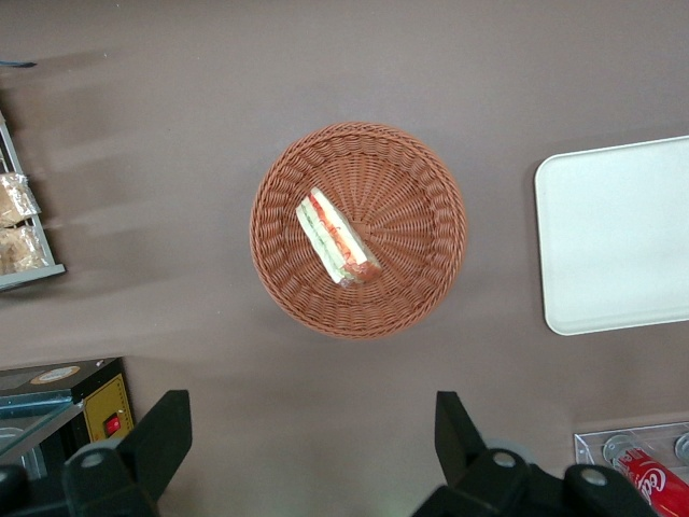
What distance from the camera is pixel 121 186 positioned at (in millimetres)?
622

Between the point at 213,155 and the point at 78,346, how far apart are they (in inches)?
14.85

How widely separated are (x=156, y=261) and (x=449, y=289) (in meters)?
0.438

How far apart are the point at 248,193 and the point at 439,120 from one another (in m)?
0.295

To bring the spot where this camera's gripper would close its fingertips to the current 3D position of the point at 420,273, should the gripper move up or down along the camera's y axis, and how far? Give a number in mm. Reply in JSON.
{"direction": "up", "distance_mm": 40}

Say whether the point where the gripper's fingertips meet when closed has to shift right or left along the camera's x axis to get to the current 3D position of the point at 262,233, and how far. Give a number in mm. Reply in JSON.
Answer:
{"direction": "left", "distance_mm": 106}

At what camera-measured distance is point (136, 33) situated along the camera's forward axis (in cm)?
58.7

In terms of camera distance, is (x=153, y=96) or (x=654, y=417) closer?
(x=153, y=96)

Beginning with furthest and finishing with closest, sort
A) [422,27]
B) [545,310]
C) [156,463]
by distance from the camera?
[545,310], [422,27], [156,463]

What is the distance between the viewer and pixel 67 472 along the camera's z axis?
3.96 inches

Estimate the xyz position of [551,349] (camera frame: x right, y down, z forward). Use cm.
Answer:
(31.1, 13.0, 63.3)

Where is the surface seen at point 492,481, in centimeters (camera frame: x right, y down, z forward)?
(3.3, 5.0, 9.6)

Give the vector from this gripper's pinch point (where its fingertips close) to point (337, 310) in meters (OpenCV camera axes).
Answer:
(-0.002, 0.016, 0.450)

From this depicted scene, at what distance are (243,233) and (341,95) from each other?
0.245 metres

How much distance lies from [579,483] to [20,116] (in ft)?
2.588

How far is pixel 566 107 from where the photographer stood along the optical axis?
1.901ft

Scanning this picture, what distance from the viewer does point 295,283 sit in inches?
24.17

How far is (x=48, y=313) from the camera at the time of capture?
25.85 inches

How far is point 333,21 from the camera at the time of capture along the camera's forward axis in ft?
1.884

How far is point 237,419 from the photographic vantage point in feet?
2.204

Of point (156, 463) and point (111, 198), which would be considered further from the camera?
point (111, 198)

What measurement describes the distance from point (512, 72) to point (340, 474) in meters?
0.662

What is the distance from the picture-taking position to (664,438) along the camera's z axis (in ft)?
2.108

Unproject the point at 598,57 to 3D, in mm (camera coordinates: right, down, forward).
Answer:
(343, -283, 568)

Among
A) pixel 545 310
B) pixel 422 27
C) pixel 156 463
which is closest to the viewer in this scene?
pixel 156 463

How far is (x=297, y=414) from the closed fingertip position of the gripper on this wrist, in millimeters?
541

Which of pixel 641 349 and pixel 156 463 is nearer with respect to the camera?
pixel 156 463
